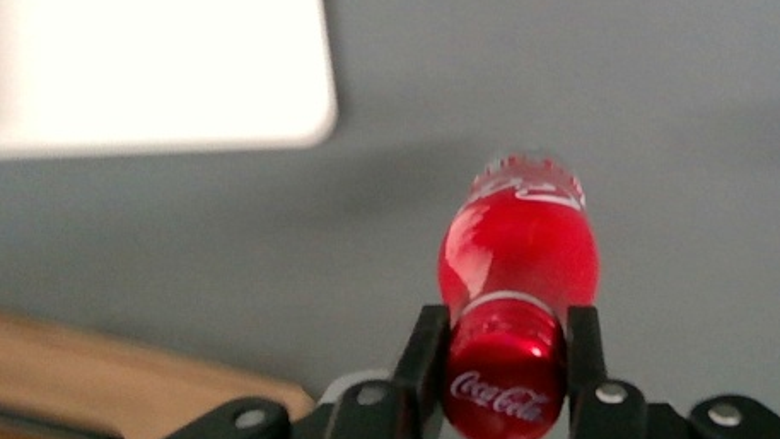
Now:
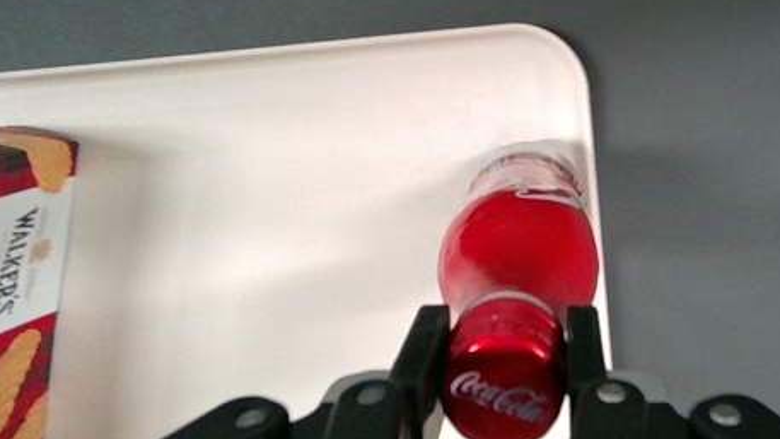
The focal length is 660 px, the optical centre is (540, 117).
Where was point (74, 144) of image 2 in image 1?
out of view
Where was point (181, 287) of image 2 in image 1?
out of view
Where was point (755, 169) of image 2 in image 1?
out of view
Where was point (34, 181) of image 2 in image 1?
out of view
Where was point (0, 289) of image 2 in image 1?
out of view
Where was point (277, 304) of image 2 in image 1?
out of view
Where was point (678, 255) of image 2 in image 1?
out of view
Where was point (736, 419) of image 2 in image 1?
on the gripper
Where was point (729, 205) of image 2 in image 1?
out of view
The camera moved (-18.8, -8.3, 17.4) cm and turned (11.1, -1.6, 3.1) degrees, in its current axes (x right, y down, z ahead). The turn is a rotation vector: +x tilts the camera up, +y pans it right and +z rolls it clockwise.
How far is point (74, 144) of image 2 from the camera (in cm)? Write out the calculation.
In image 1: out of view, so can't triangulate
Depth: about 33.4 cm
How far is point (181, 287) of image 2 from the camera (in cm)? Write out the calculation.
In image 1: out of view, so can't triangulate
Depth: about 33.9 cm
